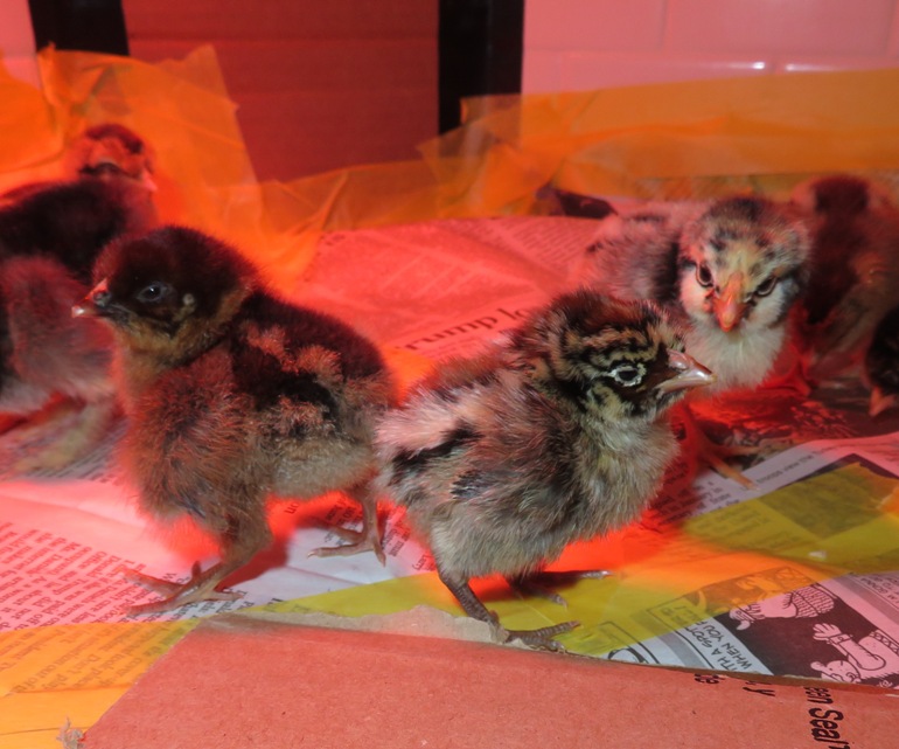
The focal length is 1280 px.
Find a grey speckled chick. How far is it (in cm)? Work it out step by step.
Position in the image: (538, 441)
Edge pixels: (426, 539), (668, 325)
Apparent span = √((668 − 426)² + (539 − 325)²) = 323 px
True span ≈ 6.6 cm
Distance from the camera = focal length × true span / apparent span = 1280 × 6.6 / 323 = 26.2 cm
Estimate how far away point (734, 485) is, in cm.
34.7
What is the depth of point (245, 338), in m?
0.28
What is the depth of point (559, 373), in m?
0.26
